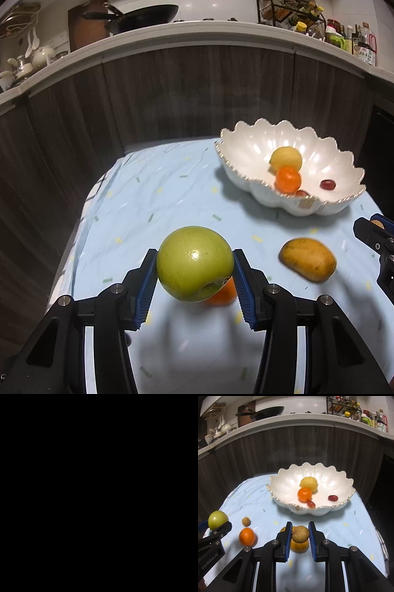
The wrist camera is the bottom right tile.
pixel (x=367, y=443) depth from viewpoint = 42.1 cm
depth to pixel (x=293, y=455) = 55.7 cm
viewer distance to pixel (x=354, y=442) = 44.2 cm
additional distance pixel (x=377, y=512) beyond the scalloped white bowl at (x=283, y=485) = 15.6 cm
